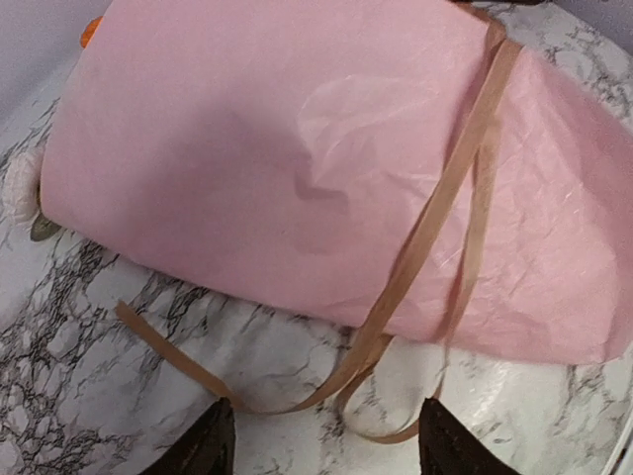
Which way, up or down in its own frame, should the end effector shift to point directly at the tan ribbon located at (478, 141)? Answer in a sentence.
For pointing at the tan ribbon located at (478, 141), the required vertical shift in the gripper frame is up.

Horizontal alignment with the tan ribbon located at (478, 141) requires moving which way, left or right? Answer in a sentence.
Relative to my fingers, the tan ribbon located at (478, 141) is on my right.

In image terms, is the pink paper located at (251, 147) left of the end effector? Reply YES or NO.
YES

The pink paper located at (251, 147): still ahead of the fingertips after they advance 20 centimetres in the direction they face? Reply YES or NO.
NO

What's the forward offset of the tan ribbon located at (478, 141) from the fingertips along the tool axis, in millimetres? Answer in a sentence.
To be level with the tan ribbon located at (478, 141), the gripper must still advance 90 millimetres.

